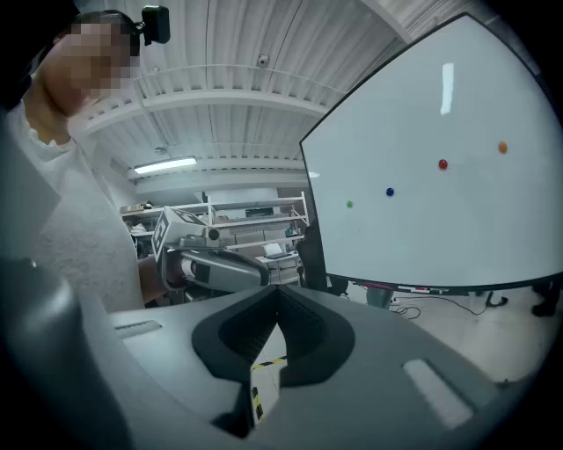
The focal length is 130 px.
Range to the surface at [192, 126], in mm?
1373 mm
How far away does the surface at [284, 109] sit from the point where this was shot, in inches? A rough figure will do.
53 in
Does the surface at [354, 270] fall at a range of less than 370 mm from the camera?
no
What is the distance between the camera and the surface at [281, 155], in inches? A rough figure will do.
102 in
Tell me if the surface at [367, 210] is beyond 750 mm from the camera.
no
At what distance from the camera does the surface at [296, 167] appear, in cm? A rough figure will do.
287 cm
